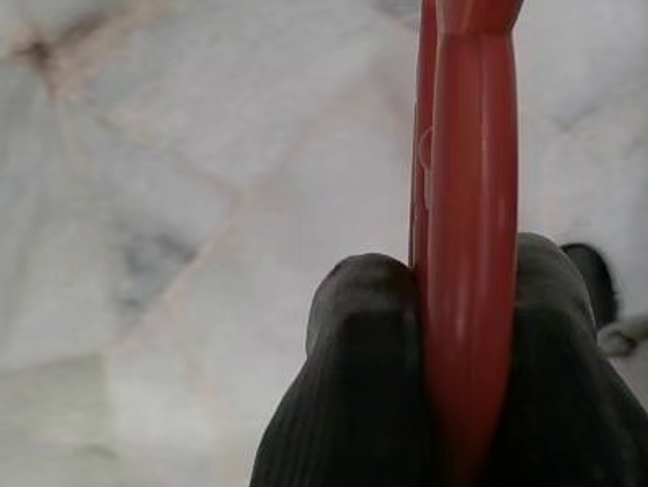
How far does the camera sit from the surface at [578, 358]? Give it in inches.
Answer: 2.3 inches.
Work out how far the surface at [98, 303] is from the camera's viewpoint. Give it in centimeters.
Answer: 71.0 centimeters.
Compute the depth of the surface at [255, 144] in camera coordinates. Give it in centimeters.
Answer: 67.3 centimeters.
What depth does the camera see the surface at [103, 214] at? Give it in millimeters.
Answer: 705 millimeters.
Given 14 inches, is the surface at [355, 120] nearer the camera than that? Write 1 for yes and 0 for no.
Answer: 0
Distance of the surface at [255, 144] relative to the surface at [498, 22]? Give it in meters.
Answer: 0.623 meters.
